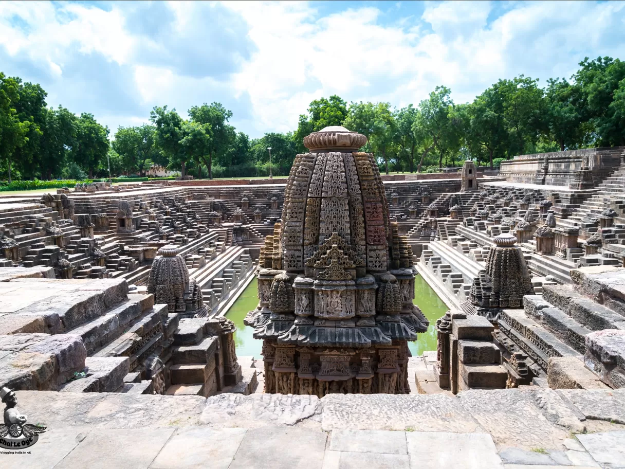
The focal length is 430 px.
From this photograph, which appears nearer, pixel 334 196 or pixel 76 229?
pixel 334 196

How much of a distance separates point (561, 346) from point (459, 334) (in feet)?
7.99

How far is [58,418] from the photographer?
295 cm

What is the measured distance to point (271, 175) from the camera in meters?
45.2

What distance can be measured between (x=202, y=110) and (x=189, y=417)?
170 feet

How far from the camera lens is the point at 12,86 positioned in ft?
104

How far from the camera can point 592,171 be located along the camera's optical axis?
69.8 feet

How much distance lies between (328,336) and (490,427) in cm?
399

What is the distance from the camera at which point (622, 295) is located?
4680 mm

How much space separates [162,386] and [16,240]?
1126 cm

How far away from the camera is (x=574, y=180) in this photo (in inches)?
846

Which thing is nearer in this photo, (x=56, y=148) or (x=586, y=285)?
(x=586, y=285)

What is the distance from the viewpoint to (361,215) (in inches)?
275

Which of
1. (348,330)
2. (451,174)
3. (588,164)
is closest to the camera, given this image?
(348,330)

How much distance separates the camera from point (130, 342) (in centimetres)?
539

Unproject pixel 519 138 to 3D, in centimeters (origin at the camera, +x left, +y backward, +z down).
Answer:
(-1940, -3947, -897)

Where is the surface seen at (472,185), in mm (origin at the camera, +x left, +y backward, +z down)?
(-11936, -31608, -3635)

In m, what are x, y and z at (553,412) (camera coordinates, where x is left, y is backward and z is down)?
(-1.67, -2.92, 1.23)

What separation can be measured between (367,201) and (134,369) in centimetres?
424

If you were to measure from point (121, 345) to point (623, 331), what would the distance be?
215 inches

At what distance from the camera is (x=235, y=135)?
53.7m

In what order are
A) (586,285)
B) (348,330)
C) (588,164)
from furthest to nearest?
1. (588,164)
2. (348,330)
3. (586,285)

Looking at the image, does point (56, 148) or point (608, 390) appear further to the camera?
point (56, 148)
